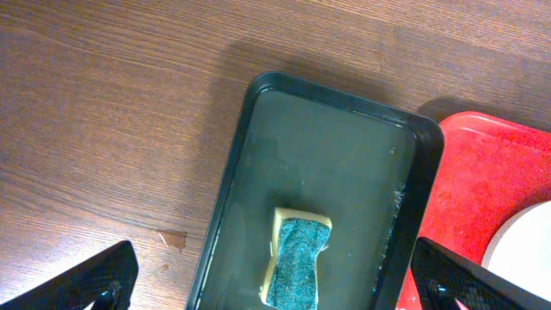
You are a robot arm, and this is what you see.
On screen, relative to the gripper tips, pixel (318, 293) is lower.
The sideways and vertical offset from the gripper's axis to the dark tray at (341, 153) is 6.8 cm to the right and 5.4 cm down.
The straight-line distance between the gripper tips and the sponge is 17.5 cm.
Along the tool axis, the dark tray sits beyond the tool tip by 19.2 cm.
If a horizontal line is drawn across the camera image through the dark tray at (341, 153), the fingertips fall below it.
